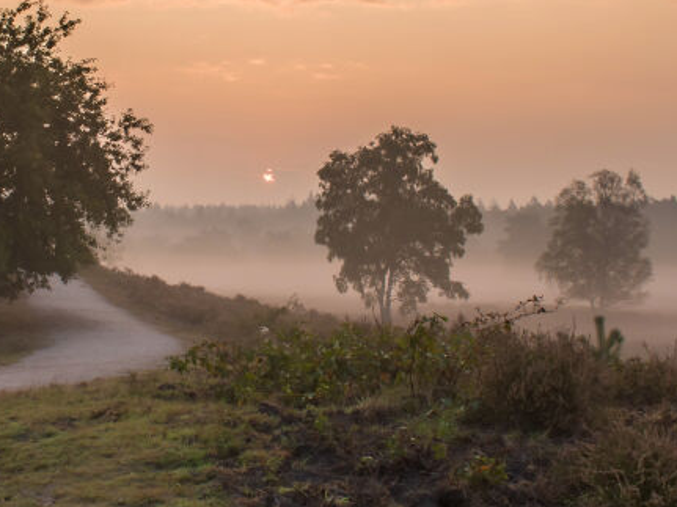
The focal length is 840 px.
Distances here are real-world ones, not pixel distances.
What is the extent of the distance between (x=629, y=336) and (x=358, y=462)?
189 ft

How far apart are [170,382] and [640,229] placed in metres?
65.6

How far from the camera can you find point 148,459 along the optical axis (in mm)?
8890

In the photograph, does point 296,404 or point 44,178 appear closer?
point 296,404

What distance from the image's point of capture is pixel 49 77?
2331 centimetres

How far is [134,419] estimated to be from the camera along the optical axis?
1065 centimetres

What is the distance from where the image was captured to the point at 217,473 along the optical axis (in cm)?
824

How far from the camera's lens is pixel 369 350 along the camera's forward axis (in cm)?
1149

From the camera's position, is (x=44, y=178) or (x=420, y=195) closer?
(x=44, y=178)

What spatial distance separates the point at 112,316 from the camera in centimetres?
2903

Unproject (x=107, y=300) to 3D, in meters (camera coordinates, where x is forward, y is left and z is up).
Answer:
(34.56, 9.74, -2.01)

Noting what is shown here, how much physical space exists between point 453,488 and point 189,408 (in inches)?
185

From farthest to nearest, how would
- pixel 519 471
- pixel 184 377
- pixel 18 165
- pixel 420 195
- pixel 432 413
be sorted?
pixel 420 195 → pixel 18 165 → pixel 184 377 → pixel 432 413 → pixel 519 471

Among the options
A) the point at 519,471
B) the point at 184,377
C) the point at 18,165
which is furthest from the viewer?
the point at 18,165

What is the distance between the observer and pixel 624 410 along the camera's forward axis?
837 centimetres

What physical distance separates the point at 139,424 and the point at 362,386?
2.81m

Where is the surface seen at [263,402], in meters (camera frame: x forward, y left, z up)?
(10.70, 0.98, -1.88)

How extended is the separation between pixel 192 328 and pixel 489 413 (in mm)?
19175

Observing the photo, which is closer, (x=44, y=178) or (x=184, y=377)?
(x=184, y=377)

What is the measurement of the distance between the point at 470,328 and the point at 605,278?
61999mm

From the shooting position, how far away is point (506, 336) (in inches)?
426

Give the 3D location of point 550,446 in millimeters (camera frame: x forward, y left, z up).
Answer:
(8156, -1849, -1731)

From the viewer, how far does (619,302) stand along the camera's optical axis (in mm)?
76659
